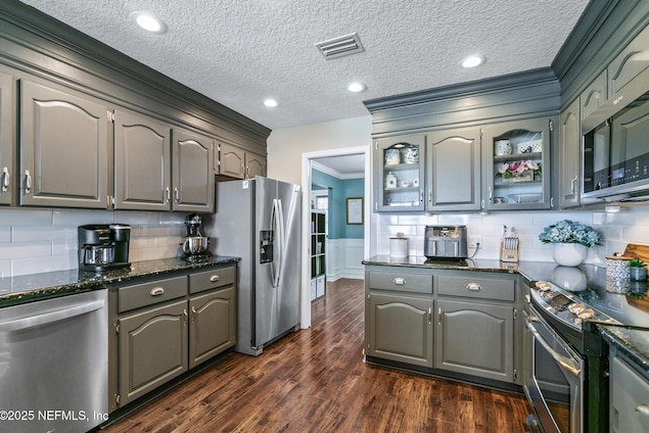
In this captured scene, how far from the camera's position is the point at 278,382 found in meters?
2.40

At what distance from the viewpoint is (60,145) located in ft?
6.01

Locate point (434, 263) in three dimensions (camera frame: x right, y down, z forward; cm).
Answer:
(93, 40, 251)

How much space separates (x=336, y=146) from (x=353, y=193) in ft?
11.1

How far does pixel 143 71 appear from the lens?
2.30 meters

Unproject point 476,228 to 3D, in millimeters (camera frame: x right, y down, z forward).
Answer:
(1463, 113, 2875)

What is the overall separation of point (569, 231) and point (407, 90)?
5.72 feet

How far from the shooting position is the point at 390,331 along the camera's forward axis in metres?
2.58

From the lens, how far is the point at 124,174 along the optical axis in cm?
220

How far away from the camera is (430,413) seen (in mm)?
2001

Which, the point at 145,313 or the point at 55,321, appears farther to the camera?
the point at 145,313

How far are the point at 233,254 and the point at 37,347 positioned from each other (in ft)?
5.16

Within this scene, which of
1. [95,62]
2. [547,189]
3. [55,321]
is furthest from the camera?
[547,189]

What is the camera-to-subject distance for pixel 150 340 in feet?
6.82

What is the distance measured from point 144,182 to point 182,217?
0.74 metres

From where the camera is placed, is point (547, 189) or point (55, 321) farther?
point (547, 189)

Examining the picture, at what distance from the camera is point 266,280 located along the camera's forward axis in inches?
118

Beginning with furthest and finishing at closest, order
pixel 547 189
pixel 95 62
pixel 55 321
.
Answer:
pixel 547 189 → pixel 95 62 → pixel 55 321

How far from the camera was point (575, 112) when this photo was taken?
80.4 inches

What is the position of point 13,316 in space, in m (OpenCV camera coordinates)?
(-1.48, 0.47, 1.42)

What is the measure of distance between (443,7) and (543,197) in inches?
66.2

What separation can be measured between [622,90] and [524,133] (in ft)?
4.10

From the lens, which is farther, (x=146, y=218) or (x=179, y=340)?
(x=146, y=218)
